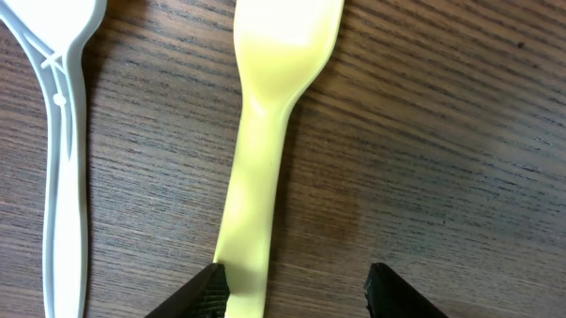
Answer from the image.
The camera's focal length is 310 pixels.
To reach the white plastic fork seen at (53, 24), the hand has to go left.
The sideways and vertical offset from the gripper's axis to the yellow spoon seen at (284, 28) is 0 cm left and 7 cm up.
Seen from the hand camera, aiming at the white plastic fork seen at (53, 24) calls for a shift up.
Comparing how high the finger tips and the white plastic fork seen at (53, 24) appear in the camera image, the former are lower.
